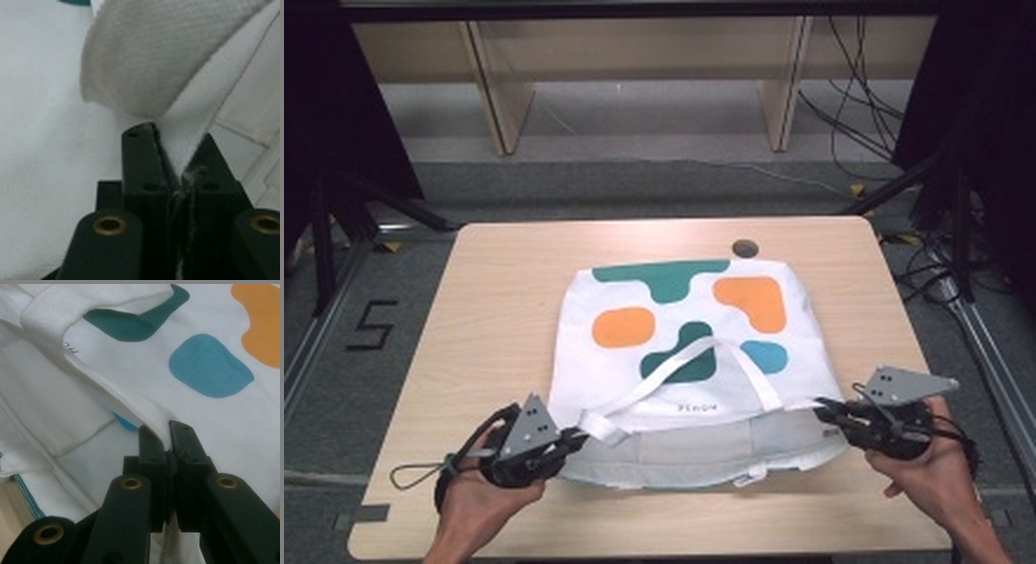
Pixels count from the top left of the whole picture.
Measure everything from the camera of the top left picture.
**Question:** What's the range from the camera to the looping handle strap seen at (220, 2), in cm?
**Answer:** Roughly 7.1 centimeters from the viewpoint.

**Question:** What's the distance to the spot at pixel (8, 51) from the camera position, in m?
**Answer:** The camera is 0.191 meters from the spot at pixel (8, 51).

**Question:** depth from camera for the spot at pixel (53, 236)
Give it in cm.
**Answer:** Close to 16.1 centimeters.

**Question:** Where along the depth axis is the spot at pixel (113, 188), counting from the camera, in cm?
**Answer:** Somewhere near 9.2 centimeters.

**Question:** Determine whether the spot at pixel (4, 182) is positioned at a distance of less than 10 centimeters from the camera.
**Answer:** no

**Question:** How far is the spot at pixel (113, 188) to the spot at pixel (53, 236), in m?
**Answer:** 0.078 meters

